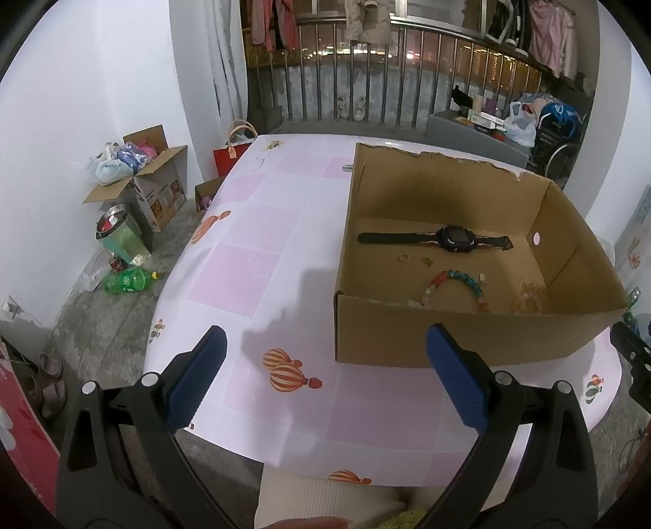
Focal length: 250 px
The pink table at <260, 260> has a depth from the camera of 30.6cm.
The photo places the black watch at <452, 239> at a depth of 30.0cm.
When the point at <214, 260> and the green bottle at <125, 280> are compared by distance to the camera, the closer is the point at <214, 260>.
